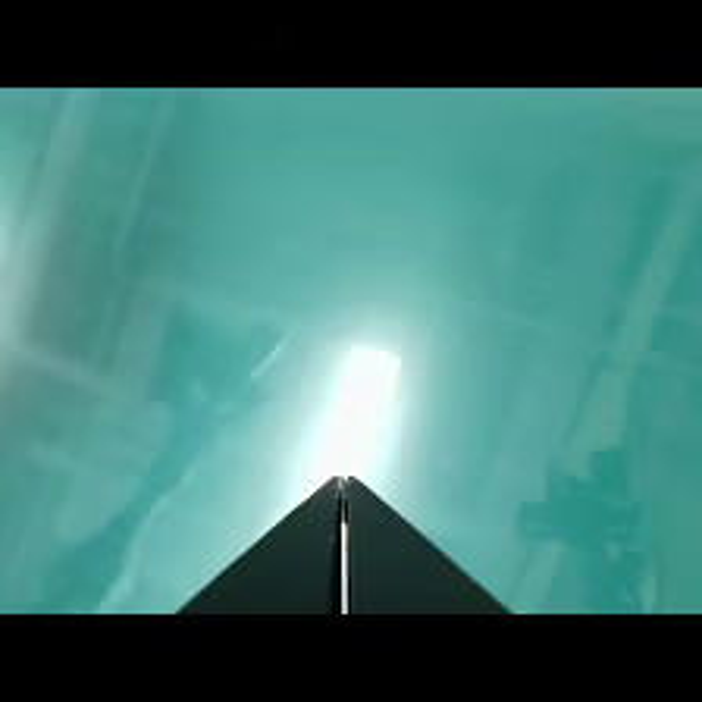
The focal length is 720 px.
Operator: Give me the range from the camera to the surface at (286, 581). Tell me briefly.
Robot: 4.5 inches, roughly.
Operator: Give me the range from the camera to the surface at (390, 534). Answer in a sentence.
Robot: The camera is 5.2 inches from the surface at (390, 534).
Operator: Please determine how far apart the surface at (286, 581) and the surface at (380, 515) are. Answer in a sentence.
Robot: It's about 1.3 inches.
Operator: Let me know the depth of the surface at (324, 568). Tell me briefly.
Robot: 4.9 inches.
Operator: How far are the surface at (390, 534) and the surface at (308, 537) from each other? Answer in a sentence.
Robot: The distance is about 0.6 inches.
